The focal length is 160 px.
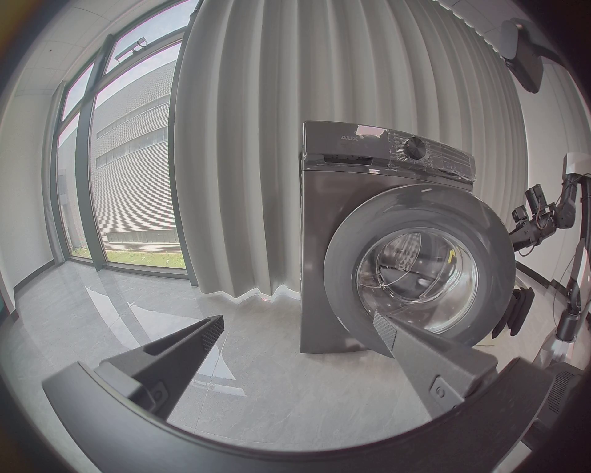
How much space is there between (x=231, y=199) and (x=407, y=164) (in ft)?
2.463

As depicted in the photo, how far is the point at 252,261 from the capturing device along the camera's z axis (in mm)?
927

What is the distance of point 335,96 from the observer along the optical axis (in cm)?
63.3

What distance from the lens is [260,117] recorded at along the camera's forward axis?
63.4cm

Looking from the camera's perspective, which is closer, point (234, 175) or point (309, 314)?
point (309, 314)

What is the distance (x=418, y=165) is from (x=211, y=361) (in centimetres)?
102.6

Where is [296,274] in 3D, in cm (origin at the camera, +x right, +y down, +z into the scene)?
(0.8, 22.5, 93.0)

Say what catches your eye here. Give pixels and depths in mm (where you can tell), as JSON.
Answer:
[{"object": "large window", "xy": [122, 172]}, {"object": "washing machine", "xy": [344, 185], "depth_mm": 376}]

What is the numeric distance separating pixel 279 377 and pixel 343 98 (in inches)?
51.31

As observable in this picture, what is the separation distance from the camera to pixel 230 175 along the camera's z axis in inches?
29.19

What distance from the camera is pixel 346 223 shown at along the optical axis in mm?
374

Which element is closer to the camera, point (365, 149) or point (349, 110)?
point (365, 149)

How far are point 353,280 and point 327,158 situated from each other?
335mm

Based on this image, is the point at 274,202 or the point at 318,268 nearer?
the point at 318,268

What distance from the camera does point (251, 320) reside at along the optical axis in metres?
0.795

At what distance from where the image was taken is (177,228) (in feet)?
2.947

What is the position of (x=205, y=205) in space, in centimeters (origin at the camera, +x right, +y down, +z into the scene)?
(-49.0, -17.0, 79.7)

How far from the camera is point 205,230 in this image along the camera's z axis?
848 mm
